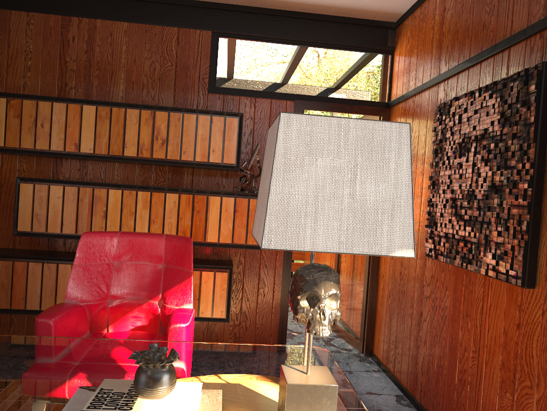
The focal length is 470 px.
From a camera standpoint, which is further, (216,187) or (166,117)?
(216,187)

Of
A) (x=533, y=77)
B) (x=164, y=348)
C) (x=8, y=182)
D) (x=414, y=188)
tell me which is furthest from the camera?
(x=8, y=182)

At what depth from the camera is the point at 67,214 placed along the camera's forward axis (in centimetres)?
313

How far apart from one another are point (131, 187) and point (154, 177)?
0.32 m

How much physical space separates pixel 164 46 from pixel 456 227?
240 cm

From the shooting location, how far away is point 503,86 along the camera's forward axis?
6.67 feet

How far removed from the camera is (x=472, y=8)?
2482 millimetres

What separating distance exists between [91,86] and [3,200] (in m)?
1.03

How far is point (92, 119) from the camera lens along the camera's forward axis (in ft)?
10.3

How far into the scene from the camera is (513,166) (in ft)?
6.40

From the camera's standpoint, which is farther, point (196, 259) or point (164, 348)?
point (196, 259)

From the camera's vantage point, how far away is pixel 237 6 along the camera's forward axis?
3490 mm

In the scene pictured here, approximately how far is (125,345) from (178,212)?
162cm

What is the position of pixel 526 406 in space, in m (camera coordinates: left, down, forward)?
(-0.99, 0.78, 1.85)

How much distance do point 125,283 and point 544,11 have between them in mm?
2246

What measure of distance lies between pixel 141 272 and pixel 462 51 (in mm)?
2075

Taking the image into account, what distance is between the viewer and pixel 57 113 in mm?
3101

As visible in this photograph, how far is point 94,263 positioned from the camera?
234cm

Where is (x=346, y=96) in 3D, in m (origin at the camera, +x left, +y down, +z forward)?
(-0.56, -0.84, 3.64)

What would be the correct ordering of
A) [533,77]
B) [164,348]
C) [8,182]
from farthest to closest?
[8,182] → [533,77] → [164,348]

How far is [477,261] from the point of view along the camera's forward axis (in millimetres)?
2149

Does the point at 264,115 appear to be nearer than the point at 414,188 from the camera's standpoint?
No

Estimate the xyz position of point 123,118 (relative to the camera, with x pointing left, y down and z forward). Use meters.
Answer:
(0.99, -0.58, 3.14)
